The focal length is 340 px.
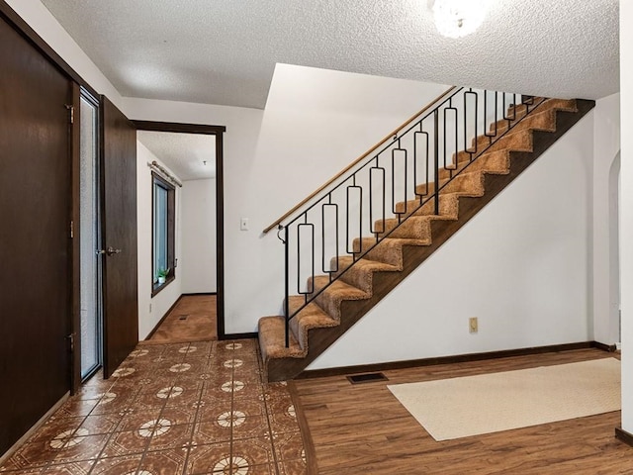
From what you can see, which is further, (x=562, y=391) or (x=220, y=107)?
(x=220, y=107)

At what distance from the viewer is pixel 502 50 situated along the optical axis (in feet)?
7.11

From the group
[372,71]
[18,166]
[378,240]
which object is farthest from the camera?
[378,240]

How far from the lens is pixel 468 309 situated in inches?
110

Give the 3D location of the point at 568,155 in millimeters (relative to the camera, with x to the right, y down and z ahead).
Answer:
(2215, -718, 2996)

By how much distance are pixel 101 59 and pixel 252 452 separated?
8.74 ft

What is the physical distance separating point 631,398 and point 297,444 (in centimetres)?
166

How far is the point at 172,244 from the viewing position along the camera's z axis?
5457mm

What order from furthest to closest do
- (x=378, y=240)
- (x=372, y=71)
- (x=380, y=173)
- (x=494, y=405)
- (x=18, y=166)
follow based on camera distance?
(x=380, y=173), (x=378, y=240), (x=372, y=71), (x=494, y=405), (x=18, y=166)

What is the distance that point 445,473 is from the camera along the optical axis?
1.47 m

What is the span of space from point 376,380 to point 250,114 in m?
2.63

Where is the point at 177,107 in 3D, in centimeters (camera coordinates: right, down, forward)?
(-130, -121, 317)

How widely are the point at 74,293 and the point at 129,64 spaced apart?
1.63m

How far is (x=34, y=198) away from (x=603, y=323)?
14.2 feet

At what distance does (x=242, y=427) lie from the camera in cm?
180

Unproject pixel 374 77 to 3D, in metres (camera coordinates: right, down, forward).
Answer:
(0.62, -1.72, 3.66)

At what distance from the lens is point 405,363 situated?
8.68 ft

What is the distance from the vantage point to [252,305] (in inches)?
132

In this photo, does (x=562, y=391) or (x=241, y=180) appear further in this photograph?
(x=241, y=180)

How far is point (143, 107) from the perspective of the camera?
10.2 ft

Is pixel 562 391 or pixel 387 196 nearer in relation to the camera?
pixel 562 391

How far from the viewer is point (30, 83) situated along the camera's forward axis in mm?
1710

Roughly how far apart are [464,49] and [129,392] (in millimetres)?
3070
